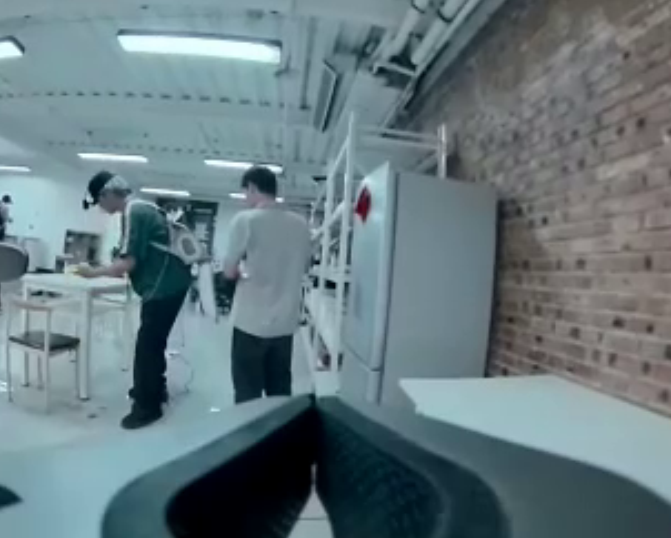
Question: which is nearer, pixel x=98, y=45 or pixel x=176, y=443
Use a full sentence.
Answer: From the camera's viewpoint, the closer of pixel x=98, y=45 and pixel x=176, y=443 is pixel x=176, y=443.

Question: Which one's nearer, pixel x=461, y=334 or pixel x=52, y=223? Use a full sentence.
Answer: Looking at pixel x=461, y=334 and pixel x=52, y=223, the camera sits closer to pixel x=461, y=334.

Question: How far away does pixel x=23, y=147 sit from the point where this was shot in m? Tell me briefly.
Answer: Along the camera's viewing axis, pixel x=23, y=147 is 3.73 metres out.

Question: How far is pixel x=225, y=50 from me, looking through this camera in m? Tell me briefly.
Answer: The camera is separated from pixel x=225, y=50 by 1.98 metres.

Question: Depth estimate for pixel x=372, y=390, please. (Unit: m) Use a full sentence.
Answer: As far as I can tell, pixel x=372, y=390 is 1.34 metres from the camera.

